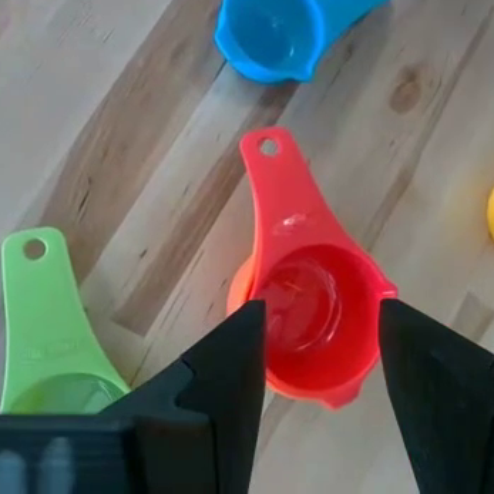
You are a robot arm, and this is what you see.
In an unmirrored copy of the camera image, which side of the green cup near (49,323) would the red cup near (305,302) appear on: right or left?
right

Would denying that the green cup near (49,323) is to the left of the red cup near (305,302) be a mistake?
yes

